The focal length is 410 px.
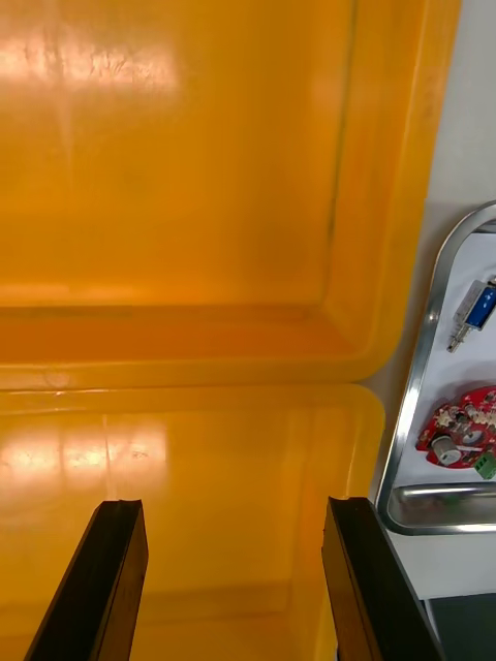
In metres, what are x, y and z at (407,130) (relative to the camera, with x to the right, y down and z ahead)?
(0.072, -0.080, 0.170)

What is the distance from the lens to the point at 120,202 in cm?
23.0

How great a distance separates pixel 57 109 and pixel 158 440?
0.709ft

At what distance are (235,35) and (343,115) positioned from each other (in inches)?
2.79

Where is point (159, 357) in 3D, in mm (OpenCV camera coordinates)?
(-38, 18, 199)

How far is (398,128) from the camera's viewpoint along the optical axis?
175mm

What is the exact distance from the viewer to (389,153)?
18.3 centimetres

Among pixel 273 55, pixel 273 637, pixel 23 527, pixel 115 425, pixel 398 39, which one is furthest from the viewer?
pixel 273 637

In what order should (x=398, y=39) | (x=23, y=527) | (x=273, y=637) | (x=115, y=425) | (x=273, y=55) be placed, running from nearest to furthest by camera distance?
(x=398, y=39)
(x=273, y=55)
(x=115, y=425)
(x=23, y=527)
(x=273, y=637)

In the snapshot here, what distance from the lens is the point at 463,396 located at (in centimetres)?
30.4

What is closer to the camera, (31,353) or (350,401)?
(31,353)

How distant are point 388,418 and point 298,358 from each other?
135mm

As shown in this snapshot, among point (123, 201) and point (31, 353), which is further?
point (123, 201)

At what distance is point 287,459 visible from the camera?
31.1 cm

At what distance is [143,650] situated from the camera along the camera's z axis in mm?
351

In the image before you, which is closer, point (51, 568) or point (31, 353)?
point (31, 353)

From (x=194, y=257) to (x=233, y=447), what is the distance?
14.5 centimetres

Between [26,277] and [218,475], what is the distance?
0.639 ft

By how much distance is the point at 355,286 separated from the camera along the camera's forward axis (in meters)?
0.222

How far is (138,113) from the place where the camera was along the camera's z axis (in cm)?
21.4

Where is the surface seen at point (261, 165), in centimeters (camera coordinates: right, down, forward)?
(1.4, -8.8, 23.0)

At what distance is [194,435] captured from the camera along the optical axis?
0.294 meters

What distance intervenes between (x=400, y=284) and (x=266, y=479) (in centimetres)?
19.4
